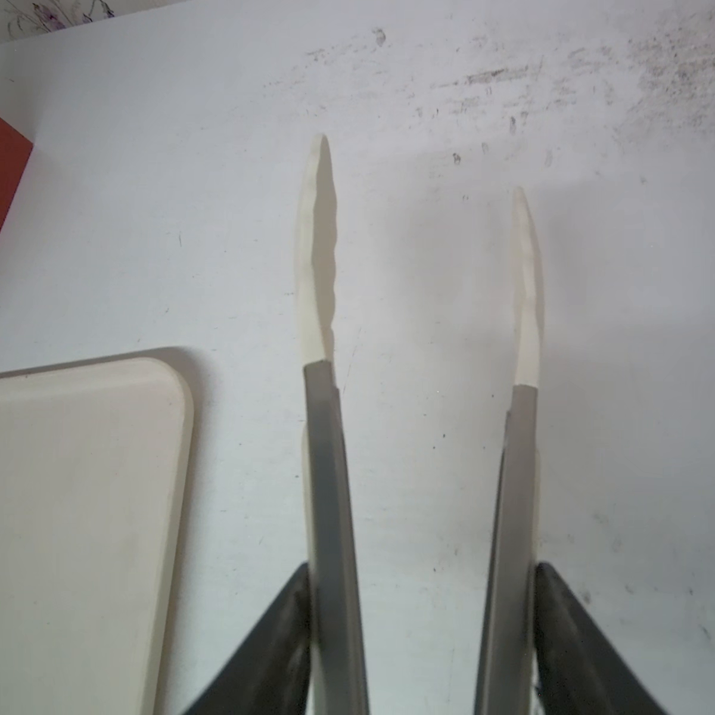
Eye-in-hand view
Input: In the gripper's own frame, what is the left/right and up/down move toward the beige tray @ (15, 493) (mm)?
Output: The in-plane displacement from the gripper axis to the beige tray @ (15, 493) amounts to 227 millimeters left and 77 millimeters down.
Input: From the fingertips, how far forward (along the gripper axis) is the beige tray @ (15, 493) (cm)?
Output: The axial distance from the jaws to the beige tray @ (15, 493) is 10.4 centimeters.
